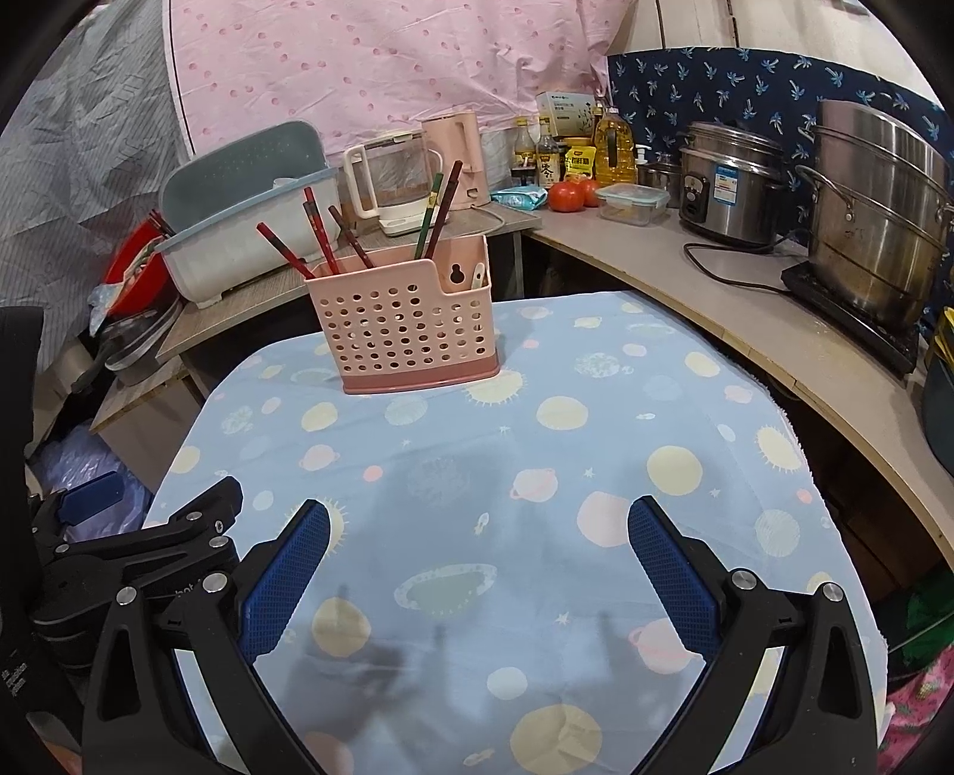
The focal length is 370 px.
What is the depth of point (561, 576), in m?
0.231
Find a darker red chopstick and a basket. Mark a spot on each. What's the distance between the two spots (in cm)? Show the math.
Darker red chopstick: at (266, 232), depth ≈ 28.2 cm
Basket: at (402, 324), depth ≈ 35.7 cm
Offset across the image ≈ 15.0 cm
Depth offset = 35.7 − 28.2 = 7.5 cm
Distance = √(offset across the image² + depth offset²) = √(15.0² + 7.5²) = 16.8 cm
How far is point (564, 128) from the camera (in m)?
0.912
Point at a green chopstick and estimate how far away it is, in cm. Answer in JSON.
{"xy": [435, 189], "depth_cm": 31.6}
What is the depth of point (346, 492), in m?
0.307
